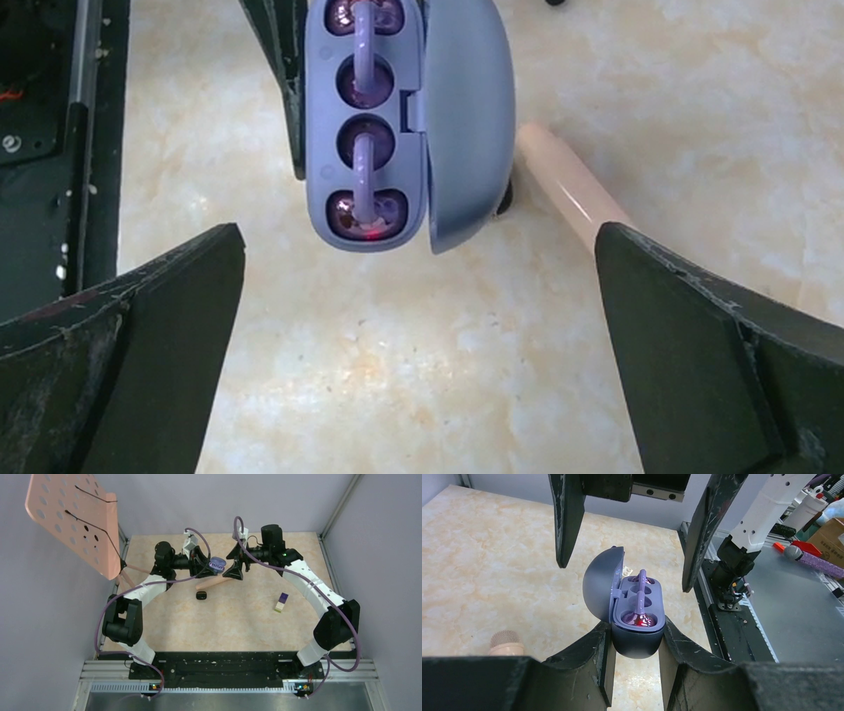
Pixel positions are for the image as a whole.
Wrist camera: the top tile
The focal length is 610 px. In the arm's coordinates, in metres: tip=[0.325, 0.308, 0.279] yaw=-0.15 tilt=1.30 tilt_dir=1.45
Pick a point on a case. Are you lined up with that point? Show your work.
Case: pixel (464, 97)
Spot straight below the gripper: (418, 240)
Offset right in the picture ≈ 0.012 m
Offset up in the picture ≈ 0.019 m
Picture right, in the arm's axes = (cos(yaw), sin(yaw)) = (cos(-0.15), sin(-0.15)) = (0.989, -0.149)
Picture up, in the arm's axes = (-sin(yaw), cos(yaw)) = (0.149, 0.989)
Move = offset right · picture right + offset up · picture up = 0.012 · (0.989, -0.149) + 0.019 · (0.149, 0.989) = (0.015, 0.017) m
New position = tip + move = (0.325, 0.308) + (0.015, 0.017) = (0.340, 0.325) m
Length of the move = √(0.015² + 0.017²) = 0.023 m
Lined up (within 0.02 m)? 0.023 ≥ 0.02, so no
